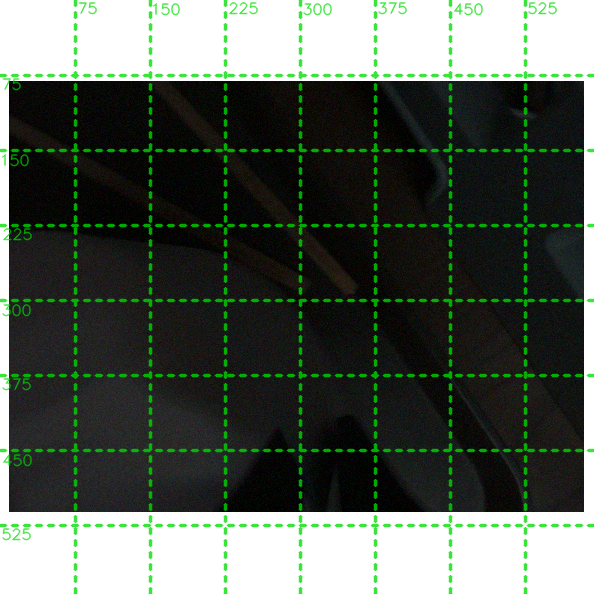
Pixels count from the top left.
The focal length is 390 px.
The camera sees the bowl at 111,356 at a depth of 126 mm.
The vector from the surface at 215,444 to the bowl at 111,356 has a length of 44 mm.
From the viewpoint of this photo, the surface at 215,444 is 128 mm away.
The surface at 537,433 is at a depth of 180 mm.
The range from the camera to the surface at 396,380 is 178 mm.
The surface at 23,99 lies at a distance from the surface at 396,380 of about 215 mm.
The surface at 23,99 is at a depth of 184 mm.
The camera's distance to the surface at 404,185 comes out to 183 mm.
